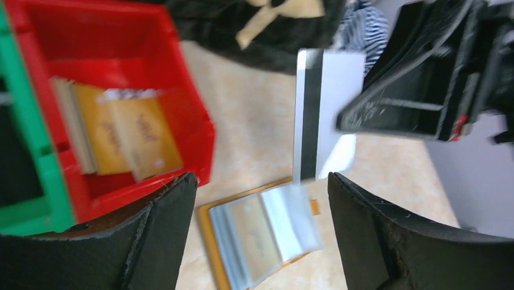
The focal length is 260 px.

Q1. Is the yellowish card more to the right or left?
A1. left

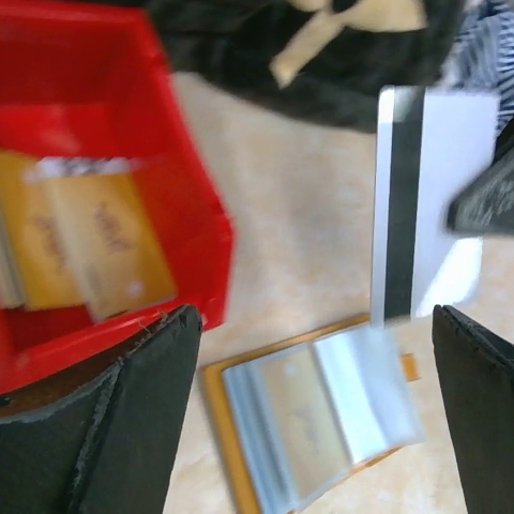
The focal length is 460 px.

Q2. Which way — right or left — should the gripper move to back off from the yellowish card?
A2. right

